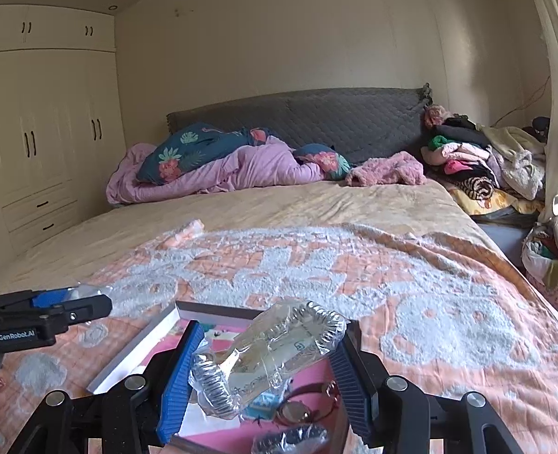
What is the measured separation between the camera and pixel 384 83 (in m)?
1.902

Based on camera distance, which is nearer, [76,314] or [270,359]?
[270,359]

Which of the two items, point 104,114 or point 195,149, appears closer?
point 195,149

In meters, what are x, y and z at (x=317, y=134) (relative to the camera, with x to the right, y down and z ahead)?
(0.282, -0.677, 1.981)

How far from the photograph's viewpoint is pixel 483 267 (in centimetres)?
49.9

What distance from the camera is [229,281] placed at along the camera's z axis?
554 millimetres

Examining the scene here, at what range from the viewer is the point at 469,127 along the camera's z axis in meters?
1.485

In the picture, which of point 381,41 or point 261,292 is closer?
point 261,292

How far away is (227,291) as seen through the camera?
0.533 meters

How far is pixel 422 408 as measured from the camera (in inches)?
2.20

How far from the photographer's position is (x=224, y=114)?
7.122 feet

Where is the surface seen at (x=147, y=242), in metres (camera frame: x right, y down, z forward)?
(-0.437, 0.043, 0.872)

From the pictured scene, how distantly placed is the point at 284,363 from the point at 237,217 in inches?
38.25

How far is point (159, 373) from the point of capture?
74 millimetres

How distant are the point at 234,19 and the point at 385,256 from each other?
8.112 ft

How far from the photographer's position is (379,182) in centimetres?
138.0

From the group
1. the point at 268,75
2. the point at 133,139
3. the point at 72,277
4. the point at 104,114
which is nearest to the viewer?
the point at 72,277

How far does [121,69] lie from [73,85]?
26.09 inches

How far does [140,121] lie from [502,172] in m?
3.081

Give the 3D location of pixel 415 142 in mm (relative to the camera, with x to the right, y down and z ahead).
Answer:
(960, -616, 1781)

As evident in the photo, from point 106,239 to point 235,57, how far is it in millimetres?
1949

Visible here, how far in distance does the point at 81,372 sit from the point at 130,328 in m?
0.122

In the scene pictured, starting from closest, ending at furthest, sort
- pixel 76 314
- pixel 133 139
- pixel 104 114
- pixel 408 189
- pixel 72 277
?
pixel 76 314 → pixel 72 277 → pixel 408 189 → pixel 104 114 → pixel 133 139
